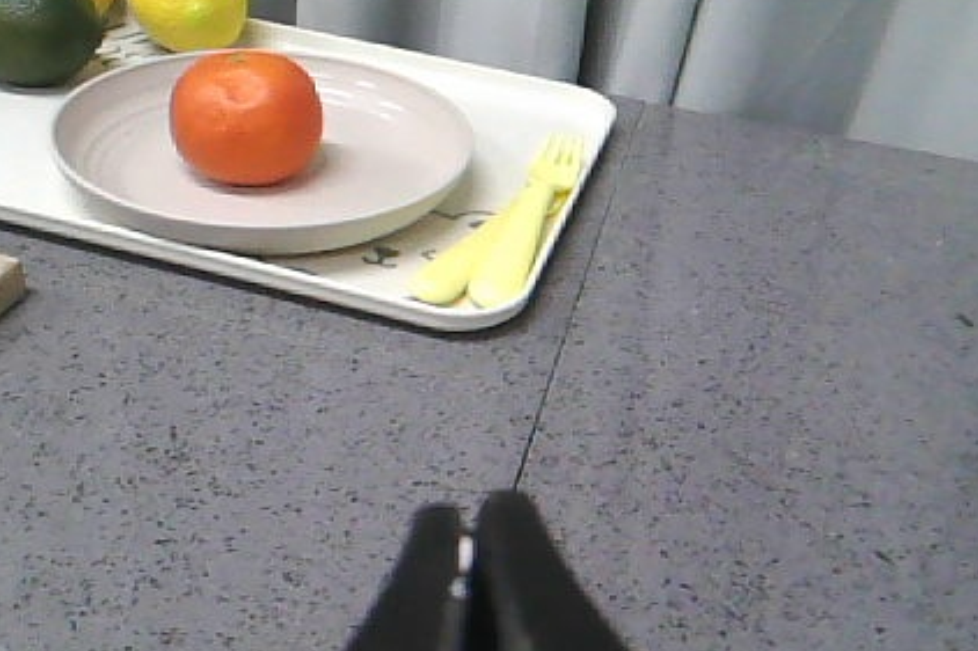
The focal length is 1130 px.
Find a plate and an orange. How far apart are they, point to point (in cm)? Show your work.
Plate: at (397, 142), depth ≈ 59.4 cm
Orange: at (244, 107), depth ≈ 50.6 cm
Gap across the image ≈ 6.2 cm
Depth gap = 59.4 − 50.6 = 8.8 cm
Total distance = √(gap across the image² + depth gap²) = √(6.2² + 8.8²) = 10.8 cm
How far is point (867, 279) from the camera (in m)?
0.523
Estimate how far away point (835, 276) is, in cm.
52.3
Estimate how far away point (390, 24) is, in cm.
70.6
